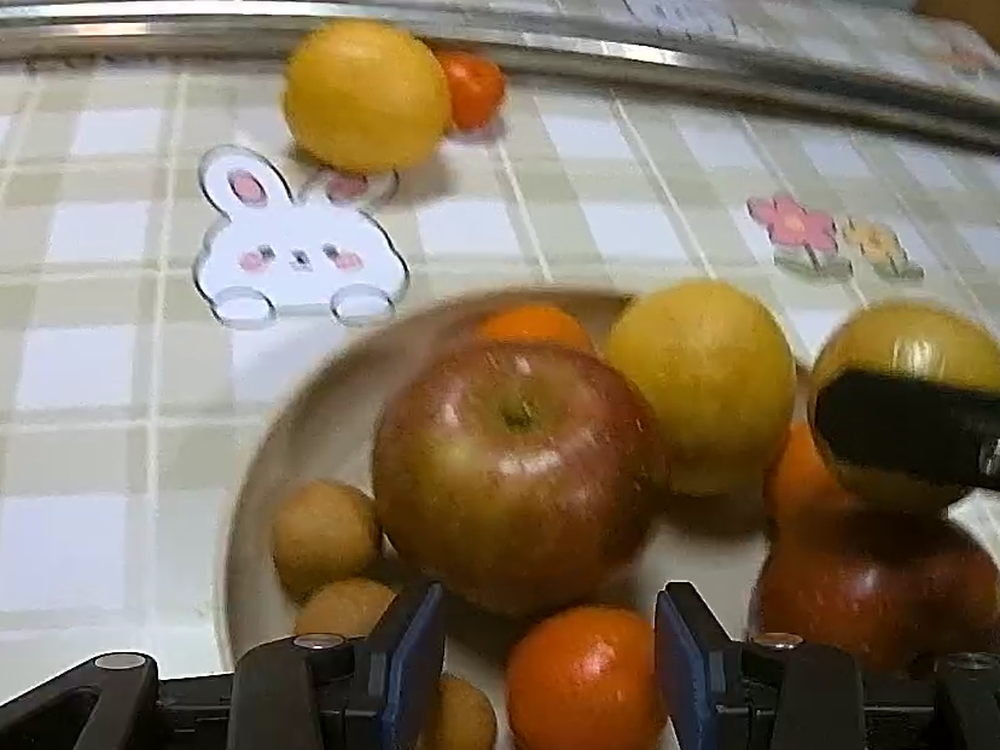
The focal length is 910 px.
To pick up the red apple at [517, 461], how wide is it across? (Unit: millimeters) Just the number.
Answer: 61
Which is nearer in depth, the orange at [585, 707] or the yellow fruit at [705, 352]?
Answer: orange
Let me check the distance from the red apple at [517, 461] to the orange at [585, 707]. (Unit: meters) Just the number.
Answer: 0.050
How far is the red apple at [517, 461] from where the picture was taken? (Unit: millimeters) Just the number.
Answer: 180
